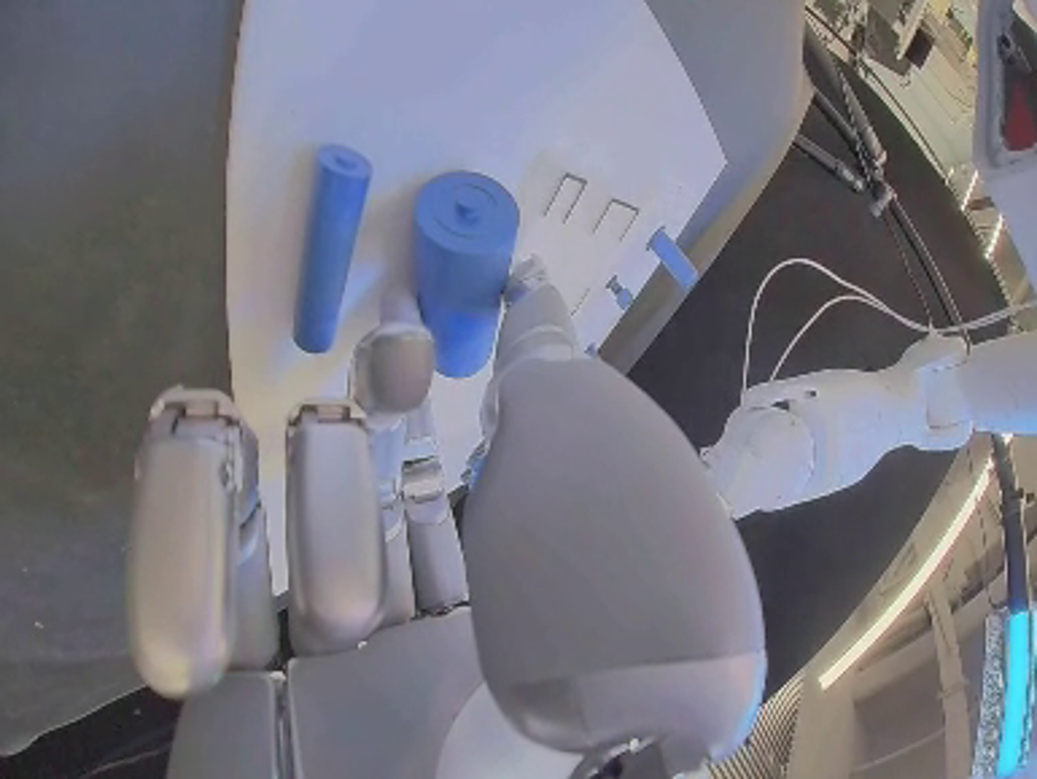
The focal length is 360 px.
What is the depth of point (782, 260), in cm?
55.1
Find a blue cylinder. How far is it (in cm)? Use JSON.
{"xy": [340, 181], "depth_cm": 7.7}
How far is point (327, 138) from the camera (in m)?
0.080
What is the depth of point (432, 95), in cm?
9.0
